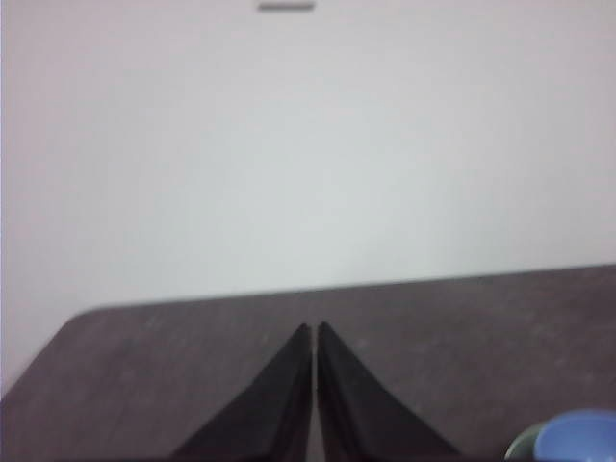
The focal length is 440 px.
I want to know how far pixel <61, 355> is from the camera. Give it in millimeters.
Around 582 millimeters.
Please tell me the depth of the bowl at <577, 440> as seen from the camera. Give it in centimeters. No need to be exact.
Estimated at 36 centimeters.
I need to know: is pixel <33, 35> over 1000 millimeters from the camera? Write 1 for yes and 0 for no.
0
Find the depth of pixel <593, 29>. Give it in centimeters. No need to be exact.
Depth: 71 centimeters.
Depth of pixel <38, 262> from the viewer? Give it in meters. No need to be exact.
Around 0.68 meters.
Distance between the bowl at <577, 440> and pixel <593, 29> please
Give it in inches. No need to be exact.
About 26 inches apart.
